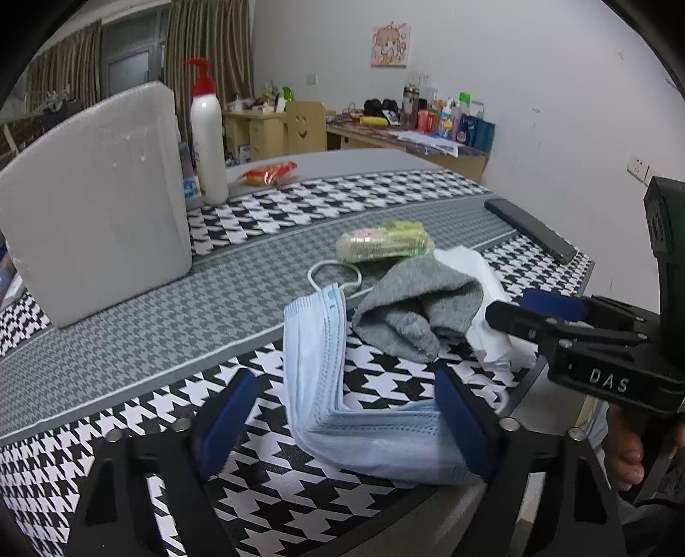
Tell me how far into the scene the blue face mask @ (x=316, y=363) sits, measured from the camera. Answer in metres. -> 0.123 m.
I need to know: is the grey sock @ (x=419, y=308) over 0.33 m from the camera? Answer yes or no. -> No.
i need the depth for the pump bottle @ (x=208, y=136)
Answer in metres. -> 0.228 m.
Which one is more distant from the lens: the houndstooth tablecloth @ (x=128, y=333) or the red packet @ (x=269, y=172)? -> The red packet.
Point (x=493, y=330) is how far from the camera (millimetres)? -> 141 mm.
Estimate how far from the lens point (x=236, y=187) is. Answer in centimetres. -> 33.3 cm.
